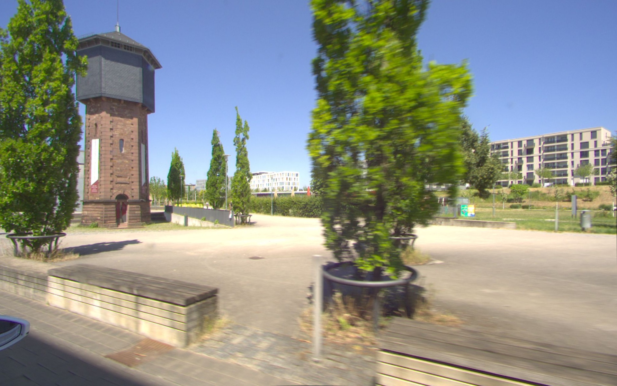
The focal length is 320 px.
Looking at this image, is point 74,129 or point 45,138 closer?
point 45,138

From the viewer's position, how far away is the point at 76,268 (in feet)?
23.2

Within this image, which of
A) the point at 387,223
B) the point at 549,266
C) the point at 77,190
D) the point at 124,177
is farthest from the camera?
the point at 124,177

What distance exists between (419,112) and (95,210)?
35.7 metres

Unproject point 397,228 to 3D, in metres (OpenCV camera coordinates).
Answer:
(2.33, 0.75, 8.35)

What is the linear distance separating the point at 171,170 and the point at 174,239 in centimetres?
3257

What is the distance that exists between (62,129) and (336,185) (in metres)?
8.45

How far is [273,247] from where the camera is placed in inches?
446

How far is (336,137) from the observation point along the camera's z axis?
14.2ft

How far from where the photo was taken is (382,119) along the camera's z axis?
3.18 meters

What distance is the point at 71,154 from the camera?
28.2 ft

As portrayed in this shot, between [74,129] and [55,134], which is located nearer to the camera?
[55,134]

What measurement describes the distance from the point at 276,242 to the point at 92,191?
2762 cm

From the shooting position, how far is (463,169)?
3.41m

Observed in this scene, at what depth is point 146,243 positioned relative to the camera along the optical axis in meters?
11.8

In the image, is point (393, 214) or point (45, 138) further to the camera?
point (45, 138)

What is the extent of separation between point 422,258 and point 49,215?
394 inches

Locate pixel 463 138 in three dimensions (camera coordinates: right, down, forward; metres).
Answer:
(1.49, -0.56, 3.04)

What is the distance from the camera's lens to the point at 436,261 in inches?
337

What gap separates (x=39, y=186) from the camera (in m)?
7.93

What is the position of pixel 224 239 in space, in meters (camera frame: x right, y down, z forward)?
(-3.55, 1.66, 13.32)

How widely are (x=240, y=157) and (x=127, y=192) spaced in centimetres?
1845

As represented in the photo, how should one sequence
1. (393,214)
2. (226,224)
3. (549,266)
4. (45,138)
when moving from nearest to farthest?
(393,214), (549,266), (45,138), (226,224)
